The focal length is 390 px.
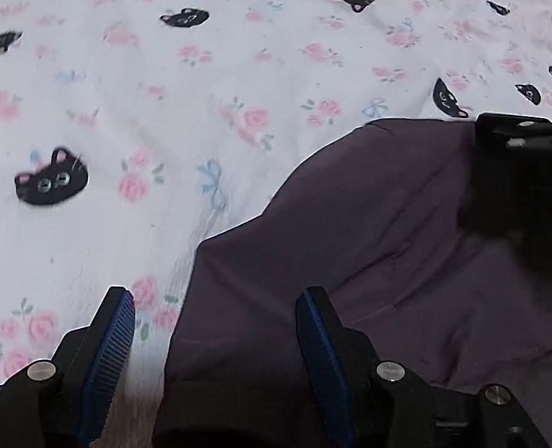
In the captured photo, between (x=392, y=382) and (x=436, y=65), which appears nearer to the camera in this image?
(x=392, y=382)

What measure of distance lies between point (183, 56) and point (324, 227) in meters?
0.13

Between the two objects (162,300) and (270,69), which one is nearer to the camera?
(162,300)

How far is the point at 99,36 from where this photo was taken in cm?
19.2

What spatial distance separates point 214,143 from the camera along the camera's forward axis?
0.512ft

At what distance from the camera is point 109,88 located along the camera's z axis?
0.545 ft

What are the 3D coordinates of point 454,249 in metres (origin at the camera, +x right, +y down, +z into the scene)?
(0.075, 0.011, 0.149)

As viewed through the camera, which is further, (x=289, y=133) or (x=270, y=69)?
(x=270, y=69)

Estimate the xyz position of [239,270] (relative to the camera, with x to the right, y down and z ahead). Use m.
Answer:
(-0.011, 0.014, 0.119)

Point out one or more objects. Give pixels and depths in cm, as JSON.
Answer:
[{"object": "dark purple garment", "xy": [386, 277], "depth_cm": 13.6}, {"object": "pink quilt", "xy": [83, 57], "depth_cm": 17.8}]

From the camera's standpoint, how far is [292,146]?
0.16m

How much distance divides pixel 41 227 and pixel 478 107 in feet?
0.84

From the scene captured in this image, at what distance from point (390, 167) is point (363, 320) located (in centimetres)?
5.7

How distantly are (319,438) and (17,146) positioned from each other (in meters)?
0.16

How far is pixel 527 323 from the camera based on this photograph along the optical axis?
0.442 feet

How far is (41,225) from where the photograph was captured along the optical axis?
0.397 ft

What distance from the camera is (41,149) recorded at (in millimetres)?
139

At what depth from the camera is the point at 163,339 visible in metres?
0.11
